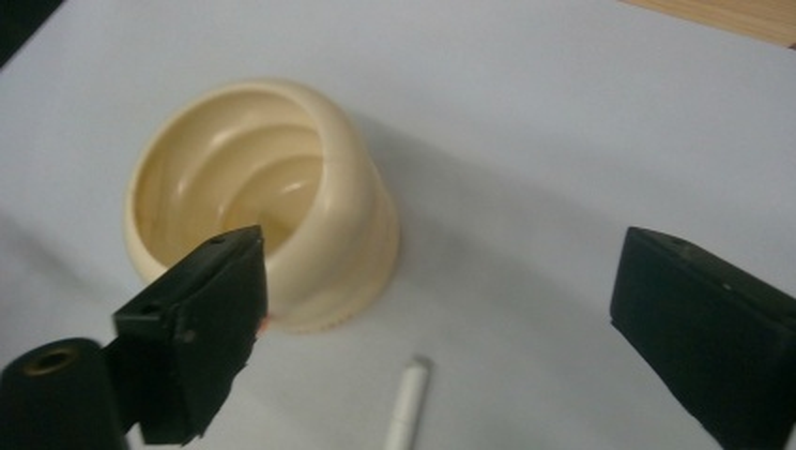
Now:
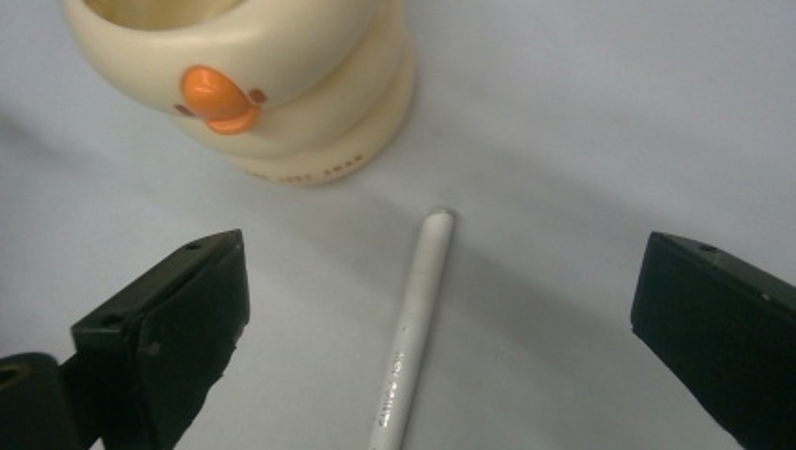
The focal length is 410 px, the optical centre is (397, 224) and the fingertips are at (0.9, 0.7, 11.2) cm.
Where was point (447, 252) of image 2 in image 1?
[422, 401]
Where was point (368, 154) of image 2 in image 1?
[358, 310]
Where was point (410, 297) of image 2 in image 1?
[390, 441]
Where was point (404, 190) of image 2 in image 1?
[388, 338]
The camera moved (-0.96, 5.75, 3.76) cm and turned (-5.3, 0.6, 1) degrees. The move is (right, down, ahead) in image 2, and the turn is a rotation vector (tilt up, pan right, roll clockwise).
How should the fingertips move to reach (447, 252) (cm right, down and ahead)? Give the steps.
In image 1: (422, 401)
Lens distortion: small
Corrected for the turn = (422, 401) rotated by (5.3, -0.6, -1) degrees = (420, 357)
Disparity in y = 357 - 252 = 105 px
Pixels from centre = 357 - 224 = 133 px
Depth = (focal length · move down - pixels from centre · move ahead) / disparity = (410 · 5.75 - 133 · 3.76) / 105 = (2357.5 - 500.08) / 105 = 1857.42 / 105 = 17.7 cm
Right of the camera = (x - centre x) · depth / focal length = (447 - 397) · 17.7 / 410 = 2.2 cm
Down from the camera = (y - centre y) · depth / focal length = (252 - 224) · 17.7 / 410 = 1.2 cm
From the fingertips = (right, down, depth) - fingertips = (2.2, 1.2, 17.7) - (0.9, 0.7, 11.2) = (1.3, 0.5, 6.5) cm
Between the fingers? no
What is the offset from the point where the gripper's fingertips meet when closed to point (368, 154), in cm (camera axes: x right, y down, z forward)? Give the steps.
In image 1: (358, 310)
Lens distortion: small
Corrected for the turn = (358, 310) rotated by (5.3, -0.6, -1) degrees = (355, 272)
Disparity in y = 272 - 154 = 118 px
Pixels from centre = 272 - 224 = 48 px
Depth = (focal length · move down - pixels from centre · move ahead) / disparity = (410 · 5.75 - 48 · 3.76) / 118 = (2357.5 - 180.48) / 118 = 2177.02 / 118 = 18.4 cm
Right of the camera = (x - centre x) · depth / focal length = (368 - 397) · 18.4 / 410 = -1.3 cm
Down from the camera = (y - centre y) · depth / focal length = (154 - 224) · 18.4 / 410 = -3.1 cm
From the fingertips = (right, down, depth) - fingertips = (-1.3, -3.1, 18.4) - (0.9, 0.7, 11.2) = (-2.2, -3.8, 7.2) cm
Between the fingers? no
